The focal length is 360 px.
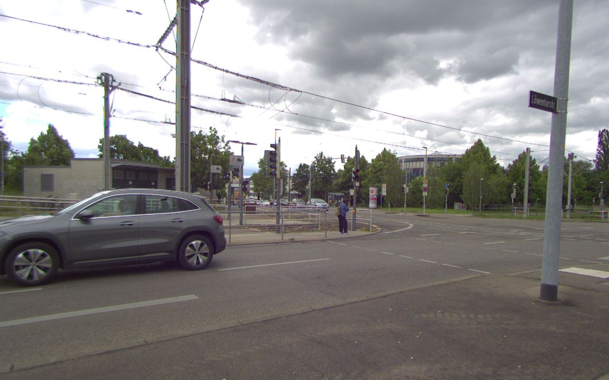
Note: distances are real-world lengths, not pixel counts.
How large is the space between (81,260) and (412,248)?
8.39 m

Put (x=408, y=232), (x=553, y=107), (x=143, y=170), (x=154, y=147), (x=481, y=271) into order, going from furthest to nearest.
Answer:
1. (x=154, y=147)
2. (x=143, y=170)
3. (x=408, y=232)
4. (x=481, y=271)
5. (x=553, y=107)

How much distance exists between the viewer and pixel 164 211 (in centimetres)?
706

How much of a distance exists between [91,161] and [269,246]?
22.4 metres

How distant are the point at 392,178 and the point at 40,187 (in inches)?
1968

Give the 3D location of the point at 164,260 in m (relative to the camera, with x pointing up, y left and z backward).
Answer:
(-1.49, 3.07, -7.66)

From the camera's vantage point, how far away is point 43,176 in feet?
91.6

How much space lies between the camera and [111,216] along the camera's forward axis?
6.41m

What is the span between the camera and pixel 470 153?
6637cm

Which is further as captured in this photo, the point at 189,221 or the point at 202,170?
the point at 202,170

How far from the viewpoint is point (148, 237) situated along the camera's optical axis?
6703 millimetres

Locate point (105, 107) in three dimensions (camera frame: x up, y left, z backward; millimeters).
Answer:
(4896, 12339, -21868)

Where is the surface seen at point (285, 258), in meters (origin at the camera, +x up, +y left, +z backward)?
(-1.57, 0.44, -8.33)

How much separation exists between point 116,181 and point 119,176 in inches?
18.0

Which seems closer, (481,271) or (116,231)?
(116,231)

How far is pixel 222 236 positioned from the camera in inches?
300

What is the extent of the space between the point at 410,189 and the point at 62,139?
57.6 metres

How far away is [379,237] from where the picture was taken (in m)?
13.2

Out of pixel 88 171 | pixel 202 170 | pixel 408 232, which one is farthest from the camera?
pixel 202 170

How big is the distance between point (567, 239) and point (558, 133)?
39.2 feet

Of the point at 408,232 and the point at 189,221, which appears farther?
the point at 408,232

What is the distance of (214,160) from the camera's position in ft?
100.0

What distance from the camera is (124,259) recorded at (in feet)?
21.0
